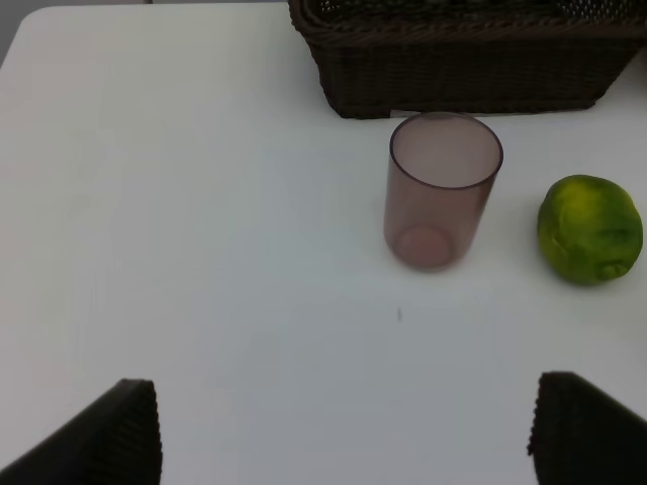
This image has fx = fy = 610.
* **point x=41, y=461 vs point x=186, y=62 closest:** point x=41, y=461
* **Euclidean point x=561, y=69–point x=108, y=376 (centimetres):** 40.2
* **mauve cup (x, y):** x=442, y=193
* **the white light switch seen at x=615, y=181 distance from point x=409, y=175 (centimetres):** No white light switch in this image
